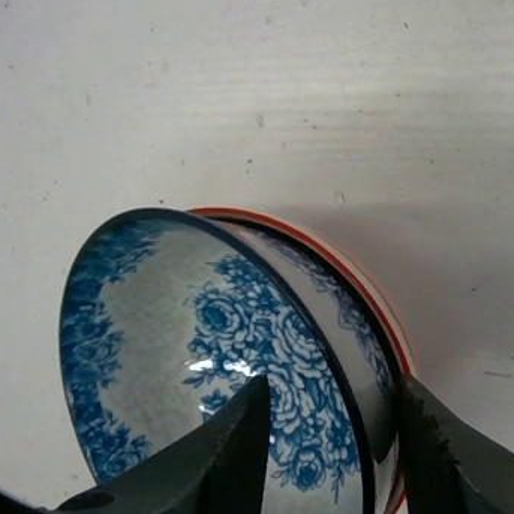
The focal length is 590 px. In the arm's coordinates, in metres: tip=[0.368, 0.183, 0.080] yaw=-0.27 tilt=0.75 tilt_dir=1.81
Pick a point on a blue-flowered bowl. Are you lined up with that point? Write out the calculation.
Blue-flowered bowl: at (183, 304)
Spot straight below the gripper: (412, 319)
Gap right in the picture ≈ -0.066 m
Gap up in the picture ≈ 0.007 m
Picture right, in the arm's axes = (cos(yaw), sin(yaw)) = (cos(-0.27), sin(-0.27)) = (0.964, -0.267)
Picture up, in the arm's axes = (-sin(yaw), cos(yaw)) = (0.267, 0.964)
Move = gap right * picture right + gap up * picture up = -0.066 * (0.964, -0.267) + 0.007 * (0.267, 0.964) = (-0.062, 0.024) m
New position = tip + move = (0.368, 0.183) + (-0.062, 0.024) = (0.306, 0.207) m
Distance to move = sqrt((-0.062)^2 + 0.024^2) = 0.066 m
Lined up (within 0.02 m)? 0.066 >= 0.02, so no
